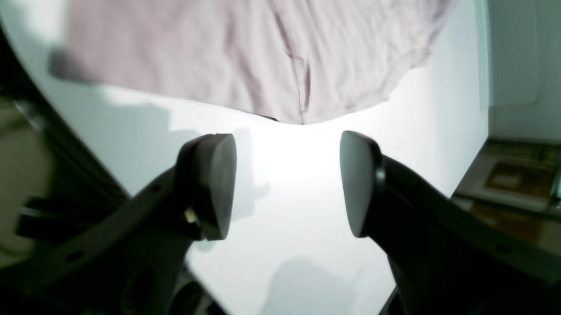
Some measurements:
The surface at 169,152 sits 23.1 centimetres from the camera.
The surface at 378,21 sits 36.9 centimetres from the camera.
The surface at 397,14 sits 39.3 centimetres from the camera.
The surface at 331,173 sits 37.0 centimetres from the camera.
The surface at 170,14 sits 20.9 centimetres from the camera.
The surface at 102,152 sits 19.8 centimetres from the camera.
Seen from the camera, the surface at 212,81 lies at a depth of 24.2 centimetres.
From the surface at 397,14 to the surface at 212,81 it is 33.1 centimetres.
